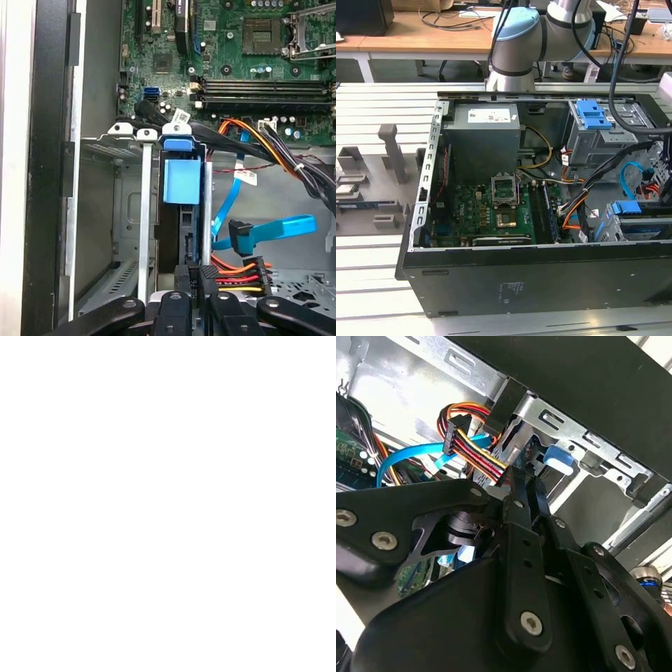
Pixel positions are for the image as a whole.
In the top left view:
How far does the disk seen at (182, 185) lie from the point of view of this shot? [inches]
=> about 6.4 in
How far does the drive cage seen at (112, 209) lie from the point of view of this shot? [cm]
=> about 31.9 cm
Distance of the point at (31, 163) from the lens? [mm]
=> about 156 mm
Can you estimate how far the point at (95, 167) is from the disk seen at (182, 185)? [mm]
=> about 123 mm
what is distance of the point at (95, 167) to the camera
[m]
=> about 0.260 m
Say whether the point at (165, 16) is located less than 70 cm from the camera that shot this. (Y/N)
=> Y
